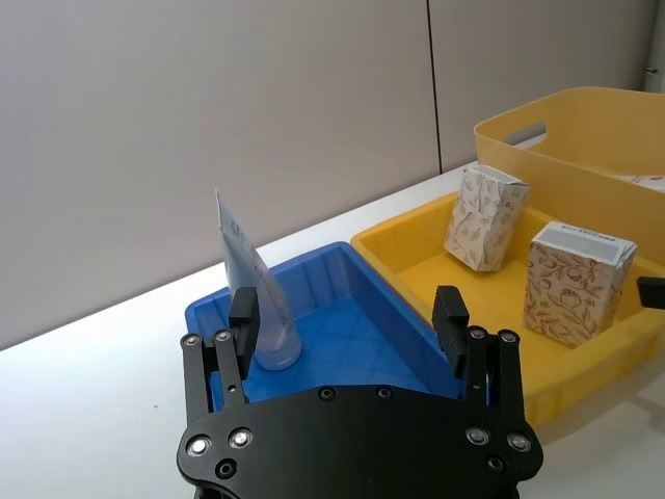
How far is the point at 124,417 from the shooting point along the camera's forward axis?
1.195 feet

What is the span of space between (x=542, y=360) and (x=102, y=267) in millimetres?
468

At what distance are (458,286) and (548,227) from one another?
0.405 feet

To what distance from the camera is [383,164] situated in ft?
1.923

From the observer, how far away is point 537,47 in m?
0.607

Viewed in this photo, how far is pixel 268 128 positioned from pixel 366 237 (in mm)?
182

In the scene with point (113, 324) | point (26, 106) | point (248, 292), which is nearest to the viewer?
point (248, 292)

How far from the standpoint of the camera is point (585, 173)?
34.1 centimetres

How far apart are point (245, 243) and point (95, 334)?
29.8cm

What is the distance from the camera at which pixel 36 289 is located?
452 mm

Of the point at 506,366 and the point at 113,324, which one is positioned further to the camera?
the point at 113,324

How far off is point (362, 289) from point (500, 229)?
0.150m

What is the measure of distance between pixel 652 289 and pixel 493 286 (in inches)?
7.37

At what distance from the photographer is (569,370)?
0.838ft

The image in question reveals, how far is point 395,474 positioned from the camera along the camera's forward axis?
10.1cm

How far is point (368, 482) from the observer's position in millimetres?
100

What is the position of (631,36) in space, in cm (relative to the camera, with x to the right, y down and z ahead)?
(51.1, -36.4, 69.2)

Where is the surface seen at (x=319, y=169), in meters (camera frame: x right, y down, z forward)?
(-0.016, -0.106, 0.542)

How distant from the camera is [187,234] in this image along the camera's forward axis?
50.2 centimetres

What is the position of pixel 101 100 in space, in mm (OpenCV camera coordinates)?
(-224, -146, 394)

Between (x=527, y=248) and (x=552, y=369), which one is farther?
(x=527, y=248)

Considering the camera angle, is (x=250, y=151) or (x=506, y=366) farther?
(x=250, y=151)

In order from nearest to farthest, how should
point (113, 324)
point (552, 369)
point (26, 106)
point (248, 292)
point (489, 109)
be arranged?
point (248, 292) < point (552, 369) < point (26, 106) < point (113, 324) < point (489, 109)
